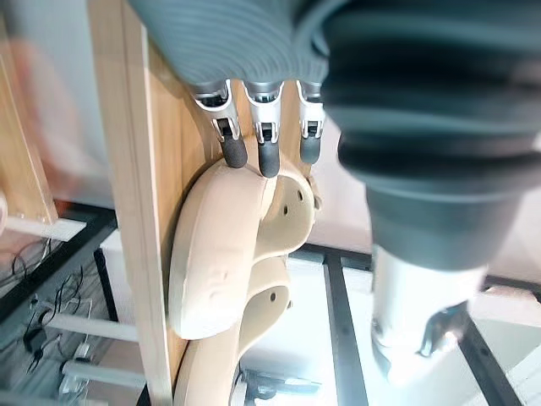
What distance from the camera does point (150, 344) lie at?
0.106m

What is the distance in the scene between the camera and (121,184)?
72mm

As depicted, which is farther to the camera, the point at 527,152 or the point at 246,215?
the point at 246,215

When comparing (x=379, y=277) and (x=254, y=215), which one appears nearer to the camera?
(x=379, y=277)

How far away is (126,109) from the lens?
62 mm

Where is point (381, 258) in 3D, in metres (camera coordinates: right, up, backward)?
(0.032, -0.015, -0.080)

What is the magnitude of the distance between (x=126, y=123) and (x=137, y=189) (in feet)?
0.060

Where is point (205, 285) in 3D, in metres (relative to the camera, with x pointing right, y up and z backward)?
(-0.027, -0.028, -0.094)

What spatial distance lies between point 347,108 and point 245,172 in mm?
64

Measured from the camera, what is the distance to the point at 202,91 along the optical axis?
7.9 cm

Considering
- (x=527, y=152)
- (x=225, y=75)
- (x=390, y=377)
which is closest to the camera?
(x=527, y=152)

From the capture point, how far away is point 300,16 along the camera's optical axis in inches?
2.14

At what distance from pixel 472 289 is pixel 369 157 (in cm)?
5.3

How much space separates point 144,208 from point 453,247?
0.277 ft

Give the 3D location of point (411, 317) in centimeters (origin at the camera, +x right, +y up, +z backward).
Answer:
(4.4, -3.6, -8.5)

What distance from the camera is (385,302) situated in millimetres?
87

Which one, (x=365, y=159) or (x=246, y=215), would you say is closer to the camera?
(x=365, y=159)

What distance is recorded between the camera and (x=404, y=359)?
10.1cm

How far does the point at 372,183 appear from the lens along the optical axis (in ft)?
0.213

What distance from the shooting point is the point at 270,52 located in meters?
0.064

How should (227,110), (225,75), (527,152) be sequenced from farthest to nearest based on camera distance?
(227,110)
(225,75)
(527,152)

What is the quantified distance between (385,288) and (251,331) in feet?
0.656

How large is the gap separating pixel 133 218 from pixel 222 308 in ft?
0.156
